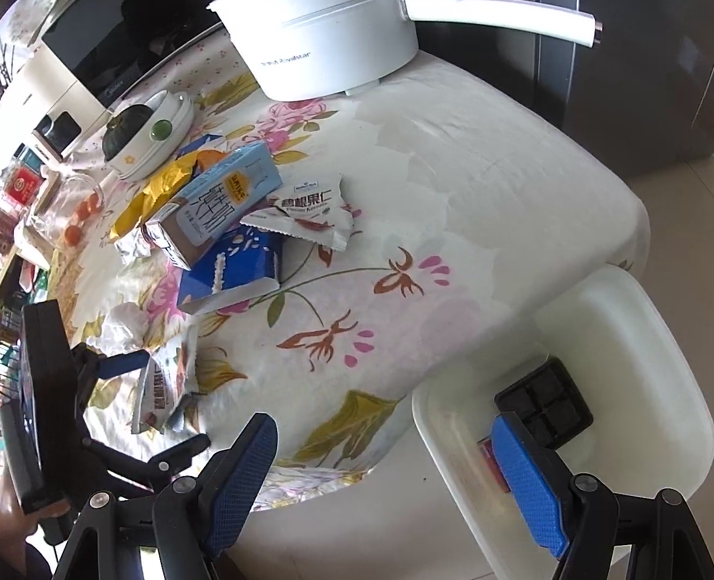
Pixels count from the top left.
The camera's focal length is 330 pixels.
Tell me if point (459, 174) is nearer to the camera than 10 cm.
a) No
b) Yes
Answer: a) No
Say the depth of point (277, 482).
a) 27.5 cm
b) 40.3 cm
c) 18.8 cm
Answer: a) 27.5 cm
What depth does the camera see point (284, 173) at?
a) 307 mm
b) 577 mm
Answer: a) 307 mm
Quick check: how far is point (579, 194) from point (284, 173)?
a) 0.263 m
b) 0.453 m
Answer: a) 0.263 m
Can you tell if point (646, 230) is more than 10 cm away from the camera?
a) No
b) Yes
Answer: b) Yes
